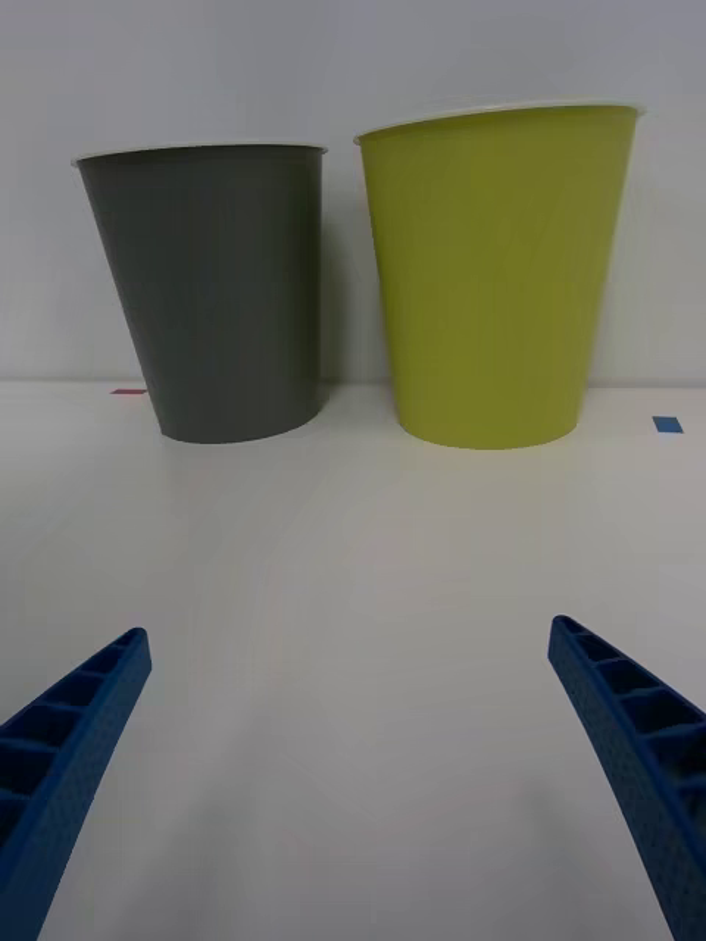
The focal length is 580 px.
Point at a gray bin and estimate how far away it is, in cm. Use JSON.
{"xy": [216, 280], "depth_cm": 44.0}
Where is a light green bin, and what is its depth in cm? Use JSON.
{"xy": [493, 259], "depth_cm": 38.7}
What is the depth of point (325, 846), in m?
0.180
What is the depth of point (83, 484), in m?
0.446
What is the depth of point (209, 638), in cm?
27.3
